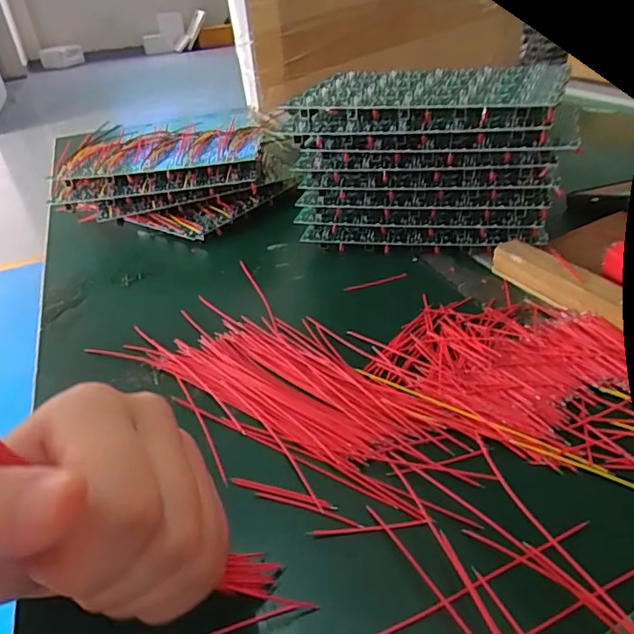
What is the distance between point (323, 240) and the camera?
415 mm

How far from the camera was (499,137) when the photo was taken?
32.4cm

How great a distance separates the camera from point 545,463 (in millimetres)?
231

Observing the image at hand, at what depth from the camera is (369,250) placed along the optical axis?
0.406m

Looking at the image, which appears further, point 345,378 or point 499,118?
point 499,118

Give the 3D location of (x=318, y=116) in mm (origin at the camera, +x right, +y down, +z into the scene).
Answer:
(1, -138, 370)

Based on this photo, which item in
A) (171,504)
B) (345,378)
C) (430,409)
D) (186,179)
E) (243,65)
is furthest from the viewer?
(243,65)

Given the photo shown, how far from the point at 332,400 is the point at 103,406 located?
0.468ft

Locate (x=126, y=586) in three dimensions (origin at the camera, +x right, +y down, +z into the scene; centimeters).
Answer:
(-4.9, 6.9, 13.7)

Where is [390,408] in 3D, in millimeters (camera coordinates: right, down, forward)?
(36, 45, 264)

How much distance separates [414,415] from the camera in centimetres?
25.8

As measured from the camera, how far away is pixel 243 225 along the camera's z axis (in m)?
0.471

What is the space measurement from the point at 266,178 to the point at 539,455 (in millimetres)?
356

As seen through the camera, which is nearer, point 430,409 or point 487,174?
point 430,409

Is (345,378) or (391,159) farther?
(391,159)

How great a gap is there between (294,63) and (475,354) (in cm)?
69.2

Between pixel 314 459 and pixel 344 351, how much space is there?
78 millimetres

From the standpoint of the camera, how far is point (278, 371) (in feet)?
0.981

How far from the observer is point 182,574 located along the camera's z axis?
145 millimetres

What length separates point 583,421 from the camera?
0.247 meters

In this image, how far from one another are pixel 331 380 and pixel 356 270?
148 millimetres

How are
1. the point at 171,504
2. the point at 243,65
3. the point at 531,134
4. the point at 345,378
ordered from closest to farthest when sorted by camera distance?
the point at 171,504 < the point at 345,378 < the point at 531,134 < the point at 243,65

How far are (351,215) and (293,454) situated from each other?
0.207 m
